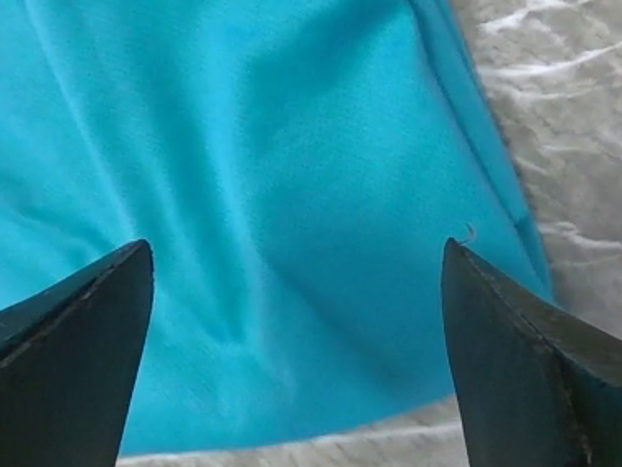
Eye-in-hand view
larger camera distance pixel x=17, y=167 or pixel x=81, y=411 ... pixel x=17, y=167
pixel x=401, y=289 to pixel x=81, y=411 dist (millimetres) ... 90
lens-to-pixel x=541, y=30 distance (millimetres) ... 168
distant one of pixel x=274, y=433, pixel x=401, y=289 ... pixel x=274, y=433
